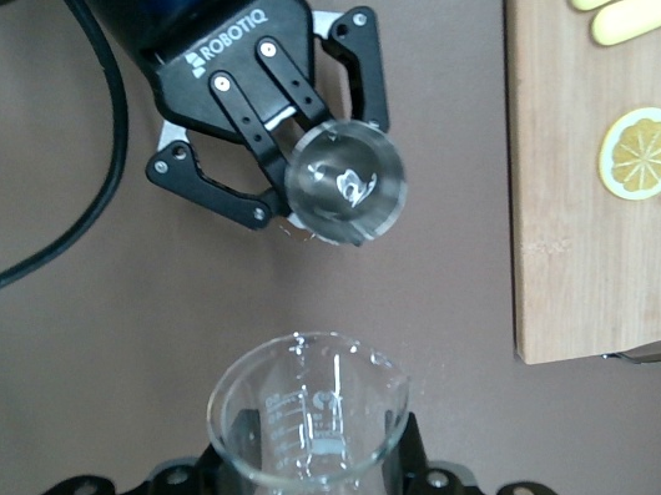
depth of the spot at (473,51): 307 millimeters.
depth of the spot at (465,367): 369 millimeters.
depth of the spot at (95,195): 330 millimeters.
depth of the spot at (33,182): 328 millimeters.
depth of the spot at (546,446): 391 millimeters.
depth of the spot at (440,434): 386 millimeters.
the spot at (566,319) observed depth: 341 millimeters.
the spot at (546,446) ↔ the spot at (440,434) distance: 94 millimeters.
